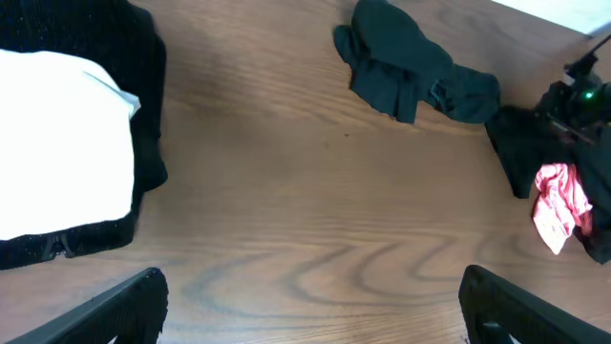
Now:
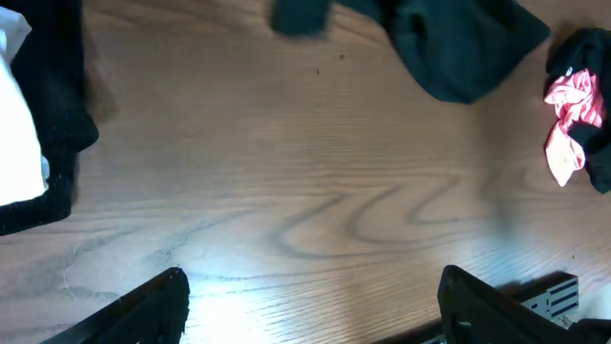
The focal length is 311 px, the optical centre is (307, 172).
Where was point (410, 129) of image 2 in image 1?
[406, 194]
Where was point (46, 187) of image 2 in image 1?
[130, 210]
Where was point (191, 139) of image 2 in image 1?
[227, 191]
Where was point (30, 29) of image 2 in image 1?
[140, 106]
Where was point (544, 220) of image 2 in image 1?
[545, 287]
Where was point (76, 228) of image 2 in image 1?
[132, 257]
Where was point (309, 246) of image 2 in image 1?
[320, 291]
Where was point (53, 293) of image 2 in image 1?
hidden
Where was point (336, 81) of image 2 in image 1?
[342, 153]
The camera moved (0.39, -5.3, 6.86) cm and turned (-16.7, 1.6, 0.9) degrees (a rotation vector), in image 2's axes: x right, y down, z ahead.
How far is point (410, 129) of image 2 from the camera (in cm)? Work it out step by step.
Same point in image 1: (406, 194)
Lens distortion: small
With the camera's turn undone = (406, 194) rotated by (16.7, -1.6, -0.9) degrees = (398, 101)
Shift in y = 101 - 129 = -28 px
Pixels from centre = 101 - 172 = -71 px
Depth = (focal length * move down - pixels from centre * move ahead) / shift = (311 * (-5.3) - (-71) * 6.86) / (-28) = (-1648.3 - (-487.06)) / (-28) = -1161.24 / (-28) = 41.5 cm
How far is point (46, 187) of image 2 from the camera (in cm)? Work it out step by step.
Same point in image 1: (130, 210)
Lens distortion: small
With the camera's turn undone = (130, 210) rotated by (16.7, -1.6, -0.9) degrees = (117, 121)
Shift in x = 117 - 46 = 71 px
Pixels from centre = 117 - 307 = -190 px
Depth = (focal length * move right - pixels from centre * move ahead) / shift = (311 * 0.39 - (-190) * 6.86) / 71 = (121.29 - (-1303.4)) / 71 = 1424.69 / 71 = 20.1 cm
